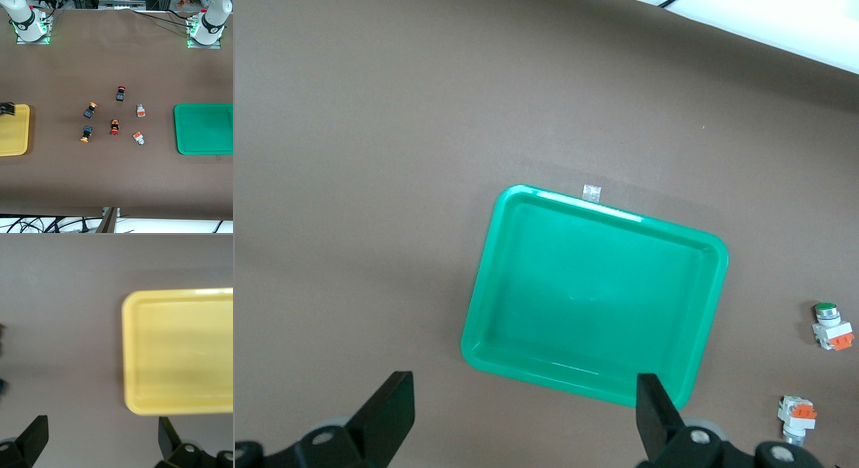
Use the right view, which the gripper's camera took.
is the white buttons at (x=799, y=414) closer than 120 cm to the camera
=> Yes
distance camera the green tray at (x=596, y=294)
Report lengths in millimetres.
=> Depth: 551 mm.
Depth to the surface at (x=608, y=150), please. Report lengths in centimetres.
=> About 54.1 cm from the camera.
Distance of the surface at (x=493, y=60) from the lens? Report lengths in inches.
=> The camera is 20.8 in from the surface at (x=493, y=60).
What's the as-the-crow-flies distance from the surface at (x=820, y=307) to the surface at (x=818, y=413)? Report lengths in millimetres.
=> Looks like 165 mm.
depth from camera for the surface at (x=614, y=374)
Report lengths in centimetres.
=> 55.7 cm.
